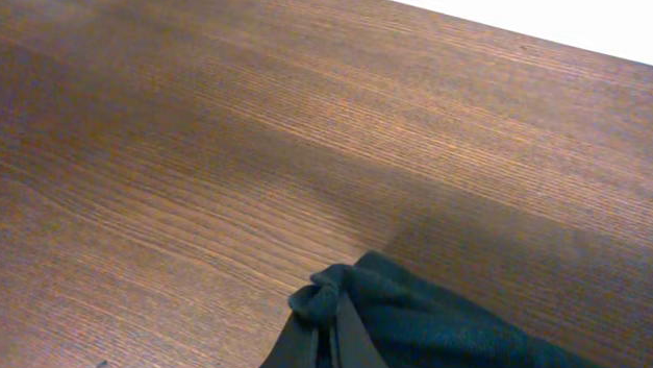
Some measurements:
What is the distance between the camera and the spot at pixel (135, 214)? A rough figure will do. Tell me briefly.
=> It's 23 cm away.
What's the distance from my viewpoint to the spot at pixel (444, 47)? A rough figure will do. Tell me briefly.
=> Around 27 cm.
The spot at pixel (52, 153): more than 10 cm from the lens or not?
=> yes
Estimate how far from the lens the spot at pixel (13, 33) is. A rough figure will do. Tell me briefly.
=> It's about 28 cm away.
How far is the spot at pixel (52, 153) away from the spot at pixel (191, 161)? A rough figure will do. Tell me briefly.
=> About 10 cm apart.
